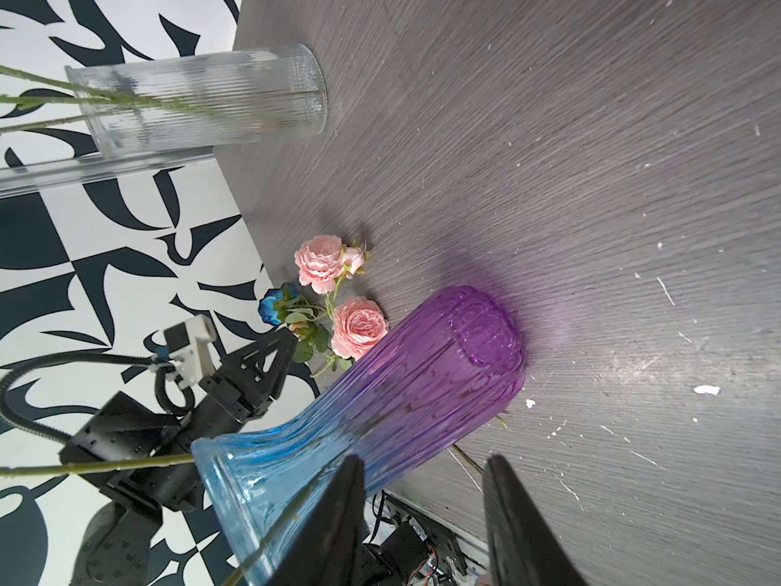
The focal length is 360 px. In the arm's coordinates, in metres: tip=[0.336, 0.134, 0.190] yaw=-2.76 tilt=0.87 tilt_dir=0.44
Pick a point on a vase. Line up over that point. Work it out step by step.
Vase: pixel (267, 489)
Spot straight below the gripper: (672, 254)
Offset right in the image ≈ -0.092 m
Offset up in the image ≈ -0.095 m
Image right, in the arm's axes = (cos(yaw), sin(yaw)) = (cos(-2.76), sin(-2.76)) = (-0.928, -0.372)
Image up, in the arm's axes = (-sin(yaw), cos(yaw)) = (0.372, -0.928)
Move = offset right × image right + offset up × image up = -0.092 × (-0.928, -0.372) + (-0.095) × (0.372, -0.928) = (0.050, 0.122) m
Target = tip + move = (0.336, 0.134) + (0.050, 0.122) = (0.386, 0.256) m
Length of the move = √(0.050² + 0.122²) = 0.132 m
Lined up to begin with (within 0.02 m)? 0.132 ≥ 0.02, so no
